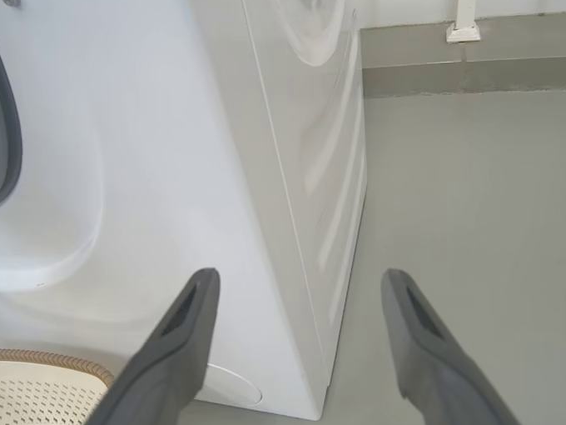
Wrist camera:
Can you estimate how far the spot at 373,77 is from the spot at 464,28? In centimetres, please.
I get 21.1 centimetres.
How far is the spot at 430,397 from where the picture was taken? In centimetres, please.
Maybe 7.2 centimetres.
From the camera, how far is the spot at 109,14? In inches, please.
6.2 inches, roughly.
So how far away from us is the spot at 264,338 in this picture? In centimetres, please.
It's about 30.8 centimetres away.
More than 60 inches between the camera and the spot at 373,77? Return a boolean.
false
